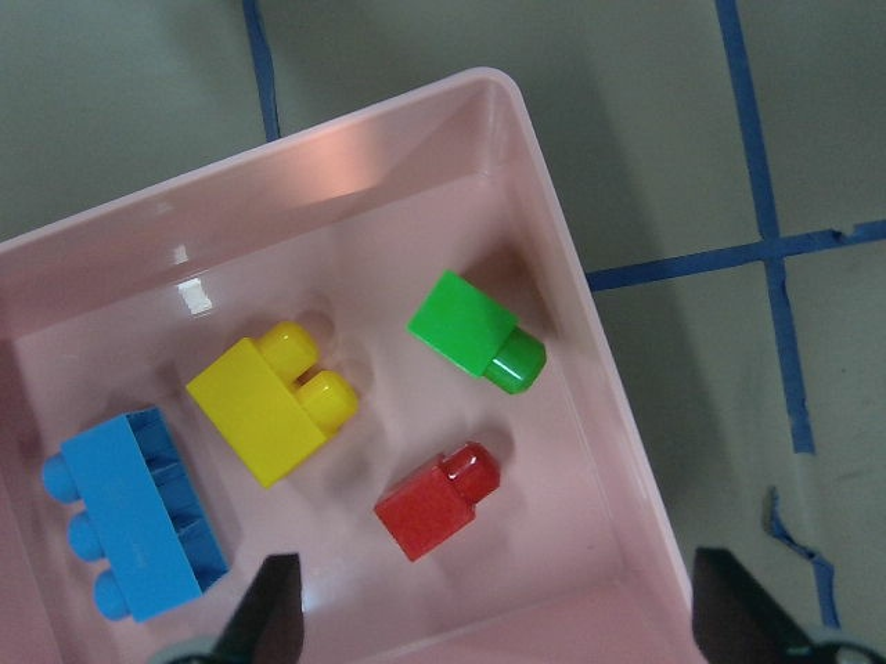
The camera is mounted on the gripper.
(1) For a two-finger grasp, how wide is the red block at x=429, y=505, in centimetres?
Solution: Best guess: 3.4 cm.
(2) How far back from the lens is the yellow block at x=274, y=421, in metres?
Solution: 0.300 m from the camera.
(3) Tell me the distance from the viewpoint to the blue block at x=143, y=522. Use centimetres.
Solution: The depth is 30.3 cm.
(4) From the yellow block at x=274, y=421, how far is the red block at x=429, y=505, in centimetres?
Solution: They're about 8.2 cm apart.
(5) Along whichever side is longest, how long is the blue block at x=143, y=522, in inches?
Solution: Roughly 3.6 in at its longest.
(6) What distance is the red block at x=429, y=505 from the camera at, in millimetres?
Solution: The red block at x=429, y=505 sits about 299 mm away.
